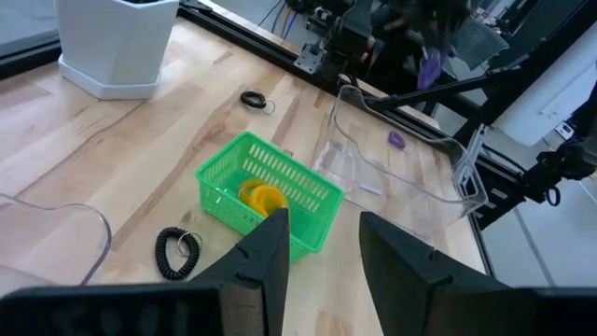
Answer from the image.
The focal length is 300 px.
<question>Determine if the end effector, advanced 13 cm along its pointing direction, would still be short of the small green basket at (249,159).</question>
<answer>Yes</answer>
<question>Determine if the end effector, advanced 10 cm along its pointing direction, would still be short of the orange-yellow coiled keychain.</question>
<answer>Yes</answer>
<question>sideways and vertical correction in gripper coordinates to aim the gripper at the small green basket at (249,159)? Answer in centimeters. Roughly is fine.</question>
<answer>Left: 8 cm, down: 7 cm</answer>
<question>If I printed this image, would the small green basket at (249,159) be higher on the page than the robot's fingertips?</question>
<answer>Yes</answer>
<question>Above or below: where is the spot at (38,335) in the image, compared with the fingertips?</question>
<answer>Below</answer>
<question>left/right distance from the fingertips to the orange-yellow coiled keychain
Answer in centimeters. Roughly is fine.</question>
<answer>Left: 6 cm</answer>
